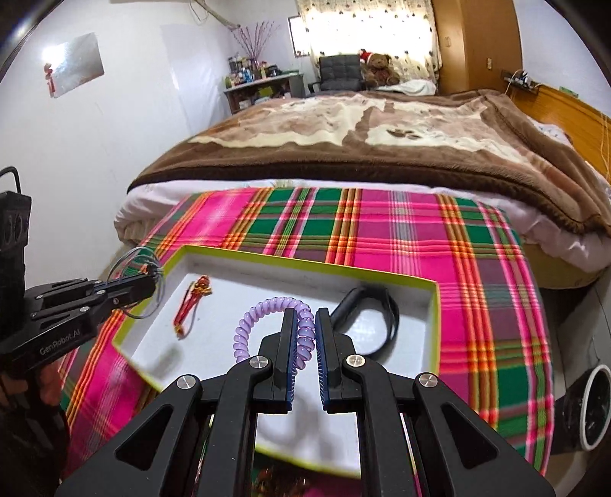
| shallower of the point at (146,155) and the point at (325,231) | the point at (325,231) |
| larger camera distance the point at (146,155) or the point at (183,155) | the point at (146,155) |
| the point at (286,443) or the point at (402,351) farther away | the point at (402,351) |
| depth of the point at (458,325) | 6.7 inches |
